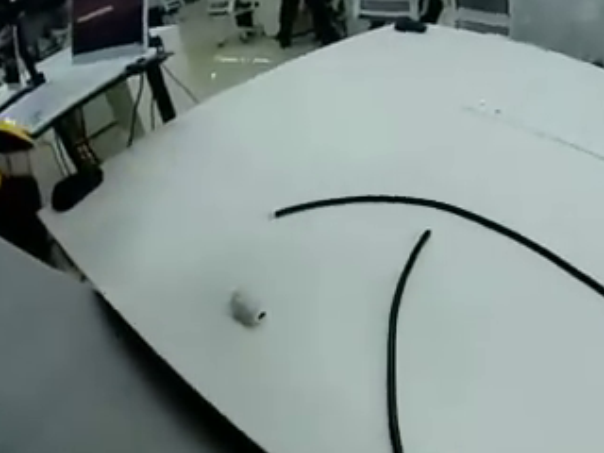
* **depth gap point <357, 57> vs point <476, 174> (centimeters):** 41.0
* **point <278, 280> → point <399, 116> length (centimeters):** 36.2
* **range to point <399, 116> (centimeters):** 59.3
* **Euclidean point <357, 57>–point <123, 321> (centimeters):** 75.5
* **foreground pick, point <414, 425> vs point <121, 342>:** point <414, 425>
